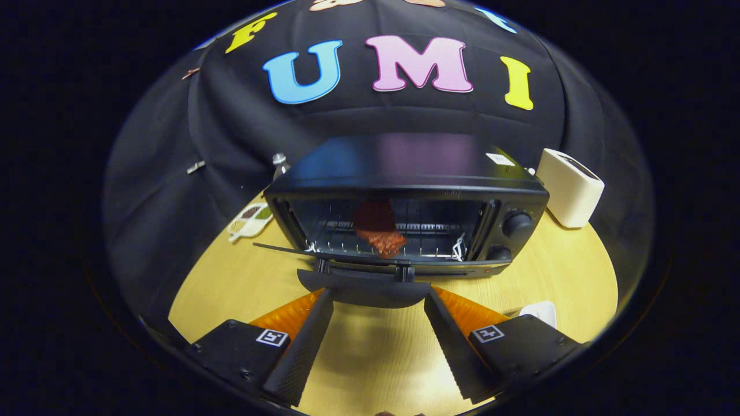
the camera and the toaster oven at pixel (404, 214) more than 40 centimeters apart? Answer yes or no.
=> No
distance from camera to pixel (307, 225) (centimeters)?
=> 28 centimeters or so.
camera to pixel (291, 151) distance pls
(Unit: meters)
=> Somewhere near 0.66 meters.
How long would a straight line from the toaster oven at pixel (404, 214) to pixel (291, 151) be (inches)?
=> That's roughly 23 inches.
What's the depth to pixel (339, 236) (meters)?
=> Pixel (339, 236) sits about 0.35 meters away.
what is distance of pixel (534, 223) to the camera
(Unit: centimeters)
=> It's about 16 centimeters away.
